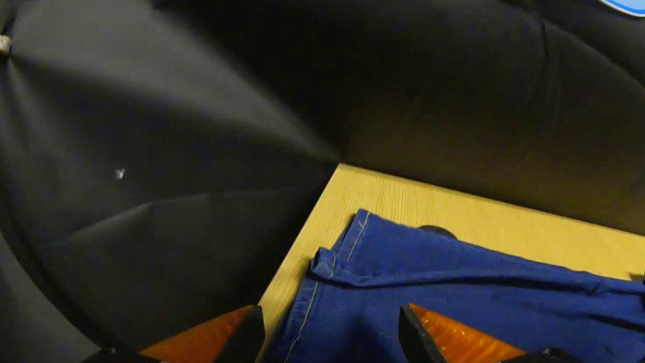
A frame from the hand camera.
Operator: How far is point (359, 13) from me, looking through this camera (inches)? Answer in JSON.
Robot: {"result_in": 9.0}
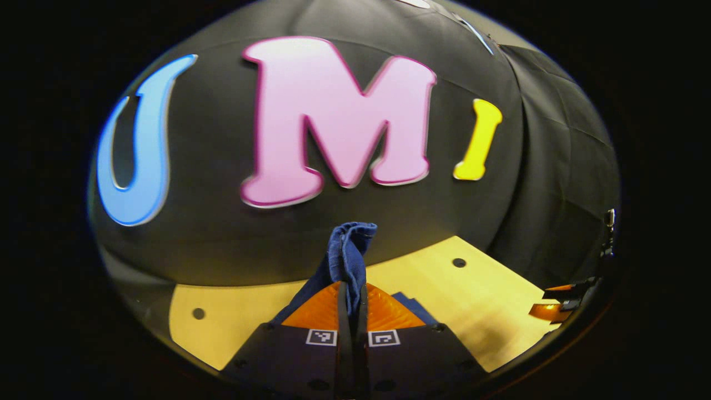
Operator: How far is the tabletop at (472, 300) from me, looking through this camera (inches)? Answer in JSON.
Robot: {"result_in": 14.8}
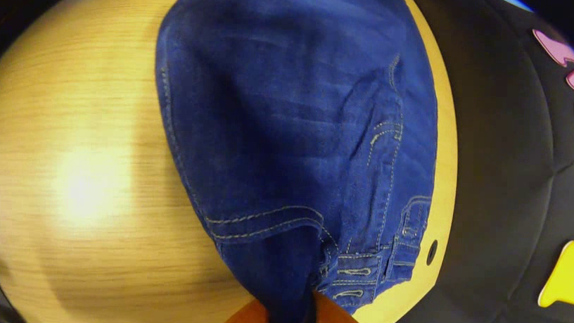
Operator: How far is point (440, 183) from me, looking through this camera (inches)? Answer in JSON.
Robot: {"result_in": 12.5}
